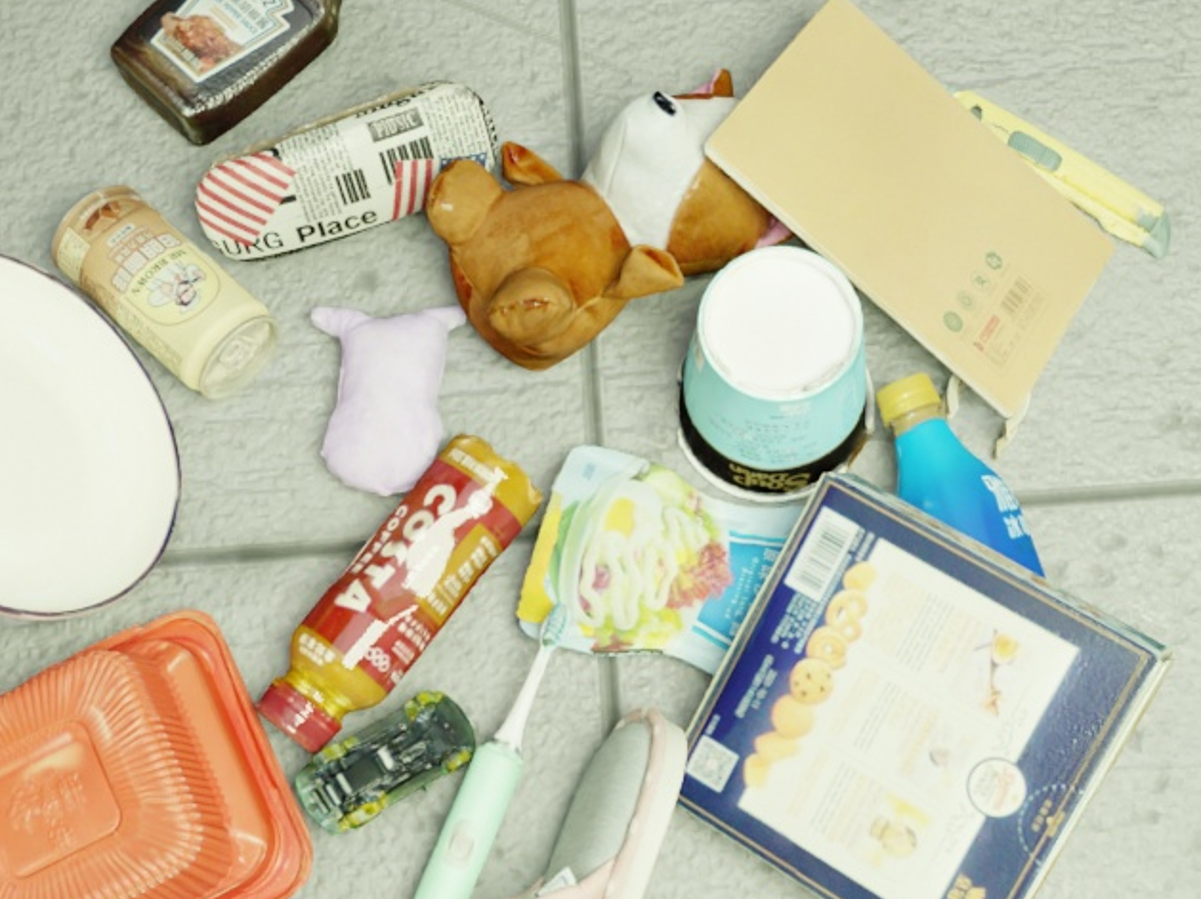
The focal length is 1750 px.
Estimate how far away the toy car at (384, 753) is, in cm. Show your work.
Edges: (303, 809), (467, 715)
Real span ≈ 9.4 cm
Apparent span = √((467 − 303)² + (809 − 715)²) = 189 px
Depth = focal length × real span / apparent span = 1750 × 9.4 / 189 = 87.0 cm
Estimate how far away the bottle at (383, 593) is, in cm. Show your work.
Edges: (507, 459), (284, 733)
Real span ≈ 17.8 cm
Apparent span = √((507 − 284)² + (733 − 459)²) = 353 px
Depth = focal length × real span / apparent span = 1750 × 17.8 / 353 = 88.2 cm
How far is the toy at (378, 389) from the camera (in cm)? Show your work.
Edges: (387, 317), (387, 496)
Real span ≈ 9.4 cm
Apparent span = 496 − 317 = 179 px
Depth = focal length × real span / apparent span = 1750 × 9.4 / 179 = 91.9 cm
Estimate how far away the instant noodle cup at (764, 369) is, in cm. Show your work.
Edges: (775, 245), (775, 496)
Real span ≈ 12.7 cm
Apparent span = 496 − 245 = 251 px
Depth = focal length × real span / apparent span = 1750 × 12.7 / 251 = 88.5 cm
